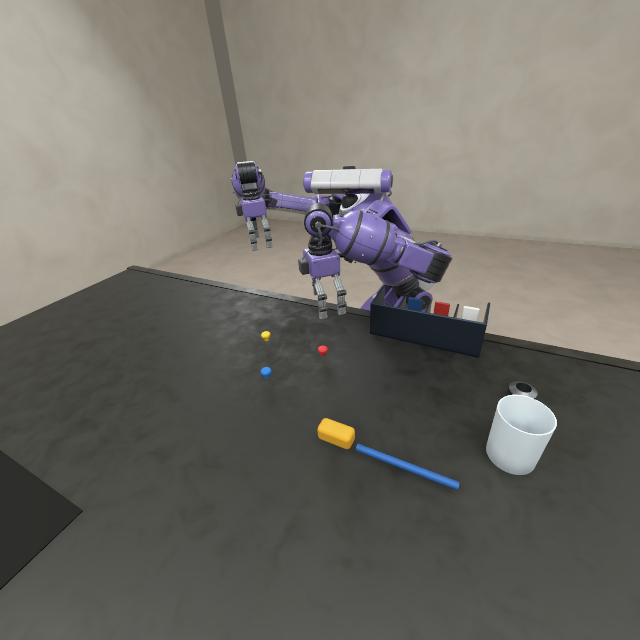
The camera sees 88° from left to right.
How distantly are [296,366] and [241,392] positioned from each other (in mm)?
178

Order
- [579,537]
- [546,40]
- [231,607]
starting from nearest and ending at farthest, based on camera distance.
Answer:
[231,607]
[579,537]
[546,40]

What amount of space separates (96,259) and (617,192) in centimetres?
561.1

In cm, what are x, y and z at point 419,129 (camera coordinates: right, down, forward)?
(121.2, -232.0, 402.5)

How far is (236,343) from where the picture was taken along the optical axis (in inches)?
44.27

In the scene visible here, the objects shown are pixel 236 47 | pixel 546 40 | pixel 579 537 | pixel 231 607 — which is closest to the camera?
pixel 231 607

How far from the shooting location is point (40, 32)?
9.226 feet

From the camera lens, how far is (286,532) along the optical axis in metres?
0.611

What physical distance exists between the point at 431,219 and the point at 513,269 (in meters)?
1.434

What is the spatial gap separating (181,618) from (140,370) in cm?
69.8

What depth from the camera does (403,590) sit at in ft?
1.727

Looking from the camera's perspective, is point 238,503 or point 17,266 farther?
point 17,266

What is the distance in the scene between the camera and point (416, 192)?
4.408 m

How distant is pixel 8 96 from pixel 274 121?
3.003 m

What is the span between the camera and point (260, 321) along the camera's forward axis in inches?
48.51

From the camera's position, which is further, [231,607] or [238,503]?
[238,503]

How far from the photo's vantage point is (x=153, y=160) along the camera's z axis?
392.7 centimetres

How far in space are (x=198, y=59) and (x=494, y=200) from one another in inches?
162.24

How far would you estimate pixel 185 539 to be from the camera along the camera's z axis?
612mm

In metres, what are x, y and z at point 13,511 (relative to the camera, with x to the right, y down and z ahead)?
(-0.628, 0.393, 0.677)

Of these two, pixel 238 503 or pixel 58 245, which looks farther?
pixel 58 245

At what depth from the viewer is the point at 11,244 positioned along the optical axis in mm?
2914

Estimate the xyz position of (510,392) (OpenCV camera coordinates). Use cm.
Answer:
(48.4, 18.4, 83.9)
